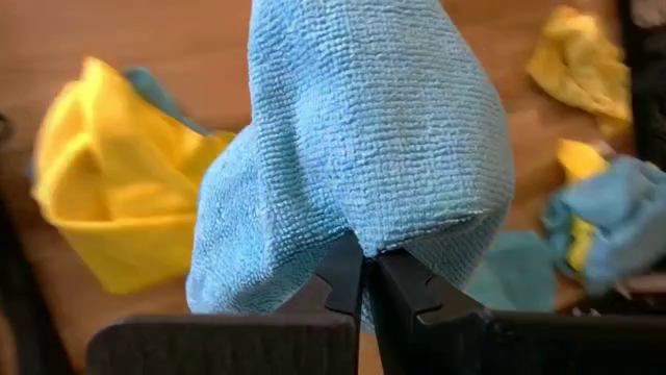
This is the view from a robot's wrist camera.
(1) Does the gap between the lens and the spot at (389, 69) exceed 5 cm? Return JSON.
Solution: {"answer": true}
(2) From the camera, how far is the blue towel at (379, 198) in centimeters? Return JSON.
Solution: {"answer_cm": 9.1}
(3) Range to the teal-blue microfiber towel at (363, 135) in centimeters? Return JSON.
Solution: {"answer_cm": 9.4}
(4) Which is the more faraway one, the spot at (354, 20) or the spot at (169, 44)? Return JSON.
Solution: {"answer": "spot at (169, 44)"}
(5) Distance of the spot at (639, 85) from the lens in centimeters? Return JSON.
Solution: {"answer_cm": 53.8}
